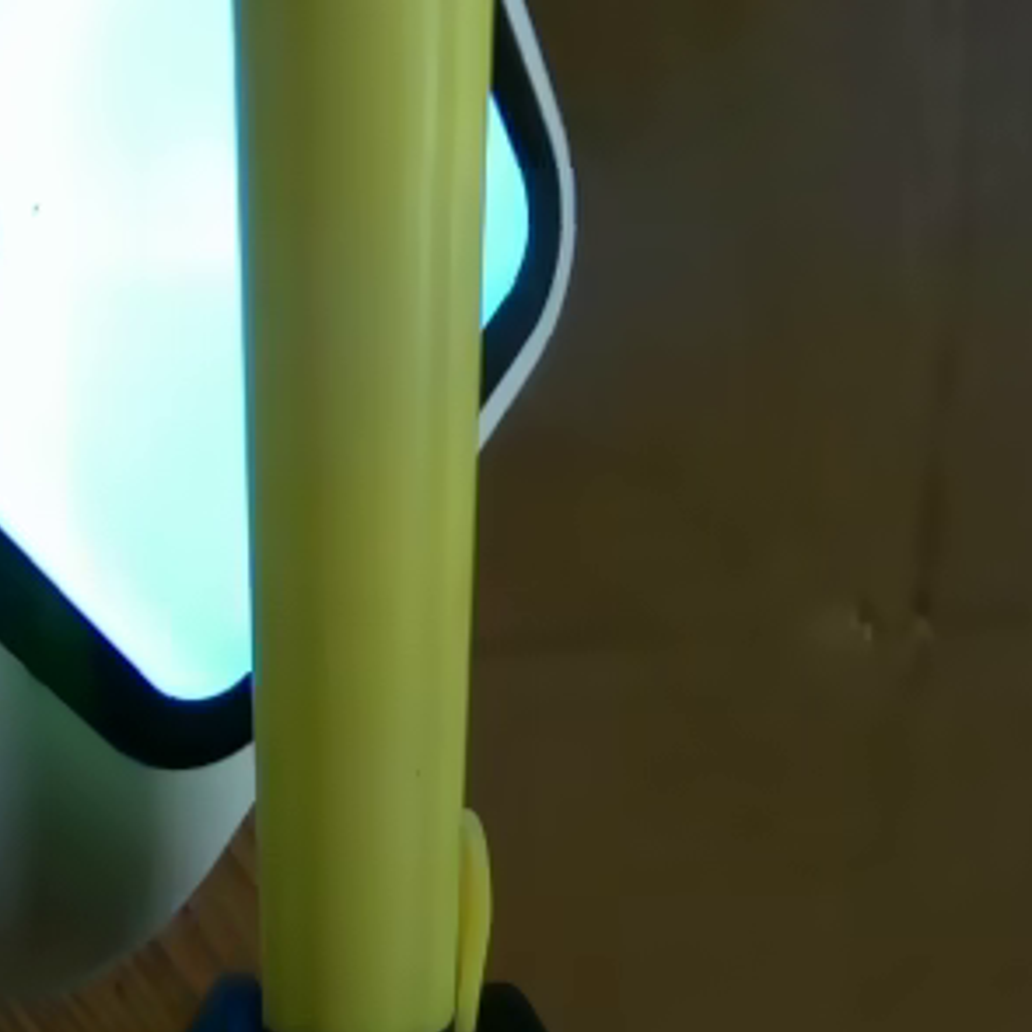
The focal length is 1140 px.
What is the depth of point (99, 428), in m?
0.088
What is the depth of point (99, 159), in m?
0.084
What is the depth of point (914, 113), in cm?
15.7
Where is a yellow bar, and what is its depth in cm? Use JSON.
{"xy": [362, 68], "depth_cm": 5.5}
